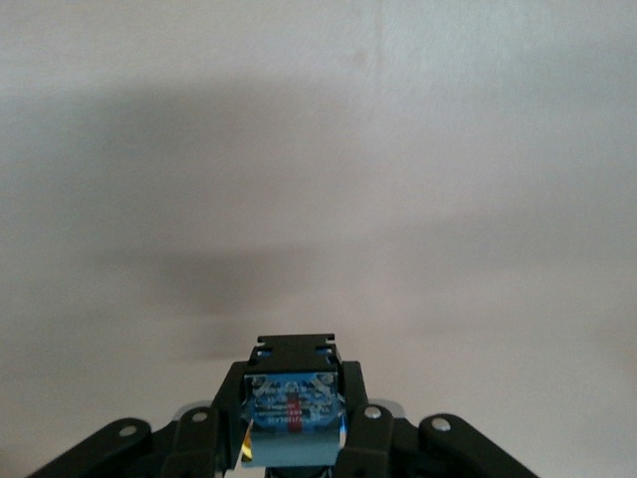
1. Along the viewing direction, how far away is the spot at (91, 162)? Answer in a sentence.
From the viewpoint of this photo, the spot at (91, 162) is 229 mm away.
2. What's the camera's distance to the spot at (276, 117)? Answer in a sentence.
From the viewpoint of this photo, the spot at (276, 117) is 225 mm away.
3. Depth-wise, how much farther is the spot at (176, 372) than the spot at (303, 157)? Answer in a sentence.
In this image, the spot at (176, 372) is behind the spot at (303, 157) by roughly 57 mm.
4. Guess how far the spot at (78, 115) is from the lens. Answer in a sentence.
From the lens, the spot at (78, 115) is about 219 mm away.
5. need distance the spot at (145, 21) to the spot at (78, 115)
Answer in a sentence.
The Euclidean distance from the spot at (145, 21) to the spot at (78, 115) measures 66 mm.
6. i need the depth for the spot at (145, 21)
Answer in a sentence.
The estimated depth of the spot at (145, 21) from the camera is 203 mm.
